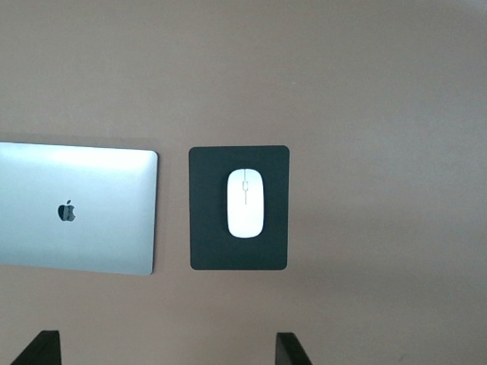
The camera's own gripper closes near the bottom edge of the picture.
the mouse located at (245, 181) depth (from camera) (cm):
57.9
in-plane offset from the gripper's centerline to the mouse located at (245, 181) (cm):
9.6 to the right, then 7.6 up
